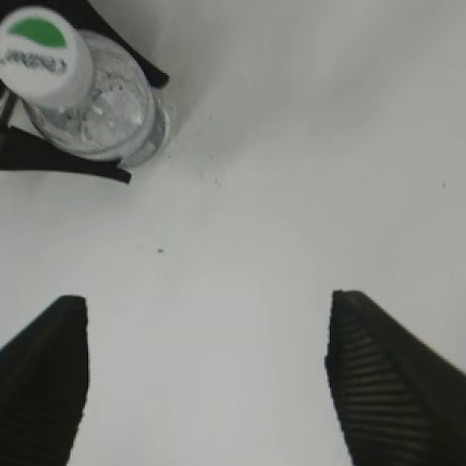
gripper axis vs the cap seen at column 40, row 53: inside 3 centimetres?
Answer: No
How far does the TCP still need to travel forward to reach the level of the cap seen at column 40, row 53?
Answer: 101 millimetres
